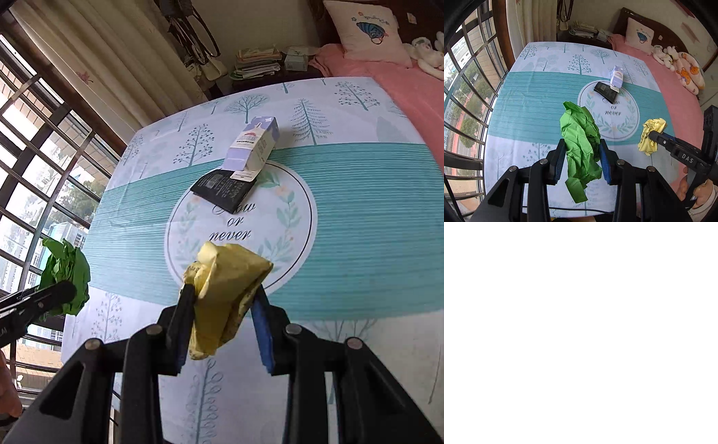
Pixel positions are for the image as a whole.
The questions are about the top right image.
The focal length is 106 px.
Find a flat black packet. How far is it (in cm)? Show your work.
Location: (606, 92)
Edges: (596, 84), (615, 98)
Size in pixels = √((615 − 596)² + (98 − 84)²) = 24 px
Real size ≈ 7.2 cm
Depth = focal length × real size ÷ size in pixels = 106 × 7.2 ÷ 24 = 31.8 cm
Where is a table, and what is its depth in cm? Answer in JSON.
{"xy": [526, 95], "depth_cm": 26.9}
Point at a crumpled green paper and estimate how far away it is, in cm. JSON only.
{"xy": [579, 136], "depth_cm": 10.3}
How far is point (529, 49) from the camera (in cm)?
36.4
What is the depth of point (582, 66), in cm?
35.5
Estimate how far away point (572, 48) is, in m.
0.40
